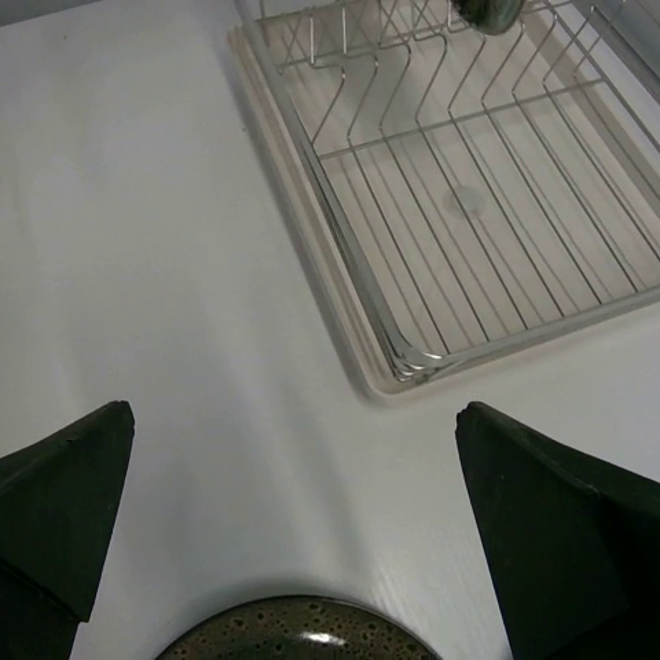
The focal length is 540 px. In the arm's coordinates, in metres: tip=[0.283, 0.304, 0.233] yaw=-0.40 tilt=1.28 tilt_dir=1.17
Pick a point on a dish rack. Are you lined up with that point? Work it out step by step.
Dish rack: pixel (494, 193)
Spot straight below the gripper: (300, 514)
Error right in the image ≈ 0.163 m
Error up in the image ≈ 0.249 m
Image right, in the arm's axes = (cos(yaw), sin(yaw)) = (cos(-0.40), sin(-0.40)) = (0.921, -0.389)
Image up, in the arm's axes = (-sin(yaw), cos(yaw)) = (0.389, 0.921)
Move = error right * image right + error up * image up = 0.163 * (0.921, -0.389) + 0.249 * (0.389, 0.921) = (0.247, 0.166) m
Target = tip + move = (0.283, 0.304) + (0.247, 0.166) = (0.530, 0.470) m
Length of the move = sqrt(0.247^2 + 0.166^2) = 0.298 m
Lined up (within 0.02 m)? 0.298 >= 0.02, so no
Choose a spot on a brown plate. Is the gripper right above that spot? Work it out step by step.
Brown plate: pixel (286, 626)
Spot straight below the gripper: (300, 514)
Error right in the image ≈ -0.008 m
Error up in the image ≈ -0.069 m
Image right, in the arm's axes = (cos(yaw), sin(yaw)) = (cos(-0.40), sin(-0.40)) = (0.921, -0.389)
Image up, in the arm's axes = (-sin(yaw), cos(yaw)) = (0.389, 0.921)
Move = error right * image right + error up * image up = -0.008 * (0.921, -0.389) + (-0.069) * (0.389, 0.921) = (-0.034, -0.060) m
Target = tip + move = (0.283, 0.304) + (-0.034, -0.060) = (0.249, 0.244) m
Length of the move = sqrt((-0.034)^2 + (-0.060)^2) = 0.069 m
Lined up (within 0.02 m)? 0.069 >= 0.02, so no
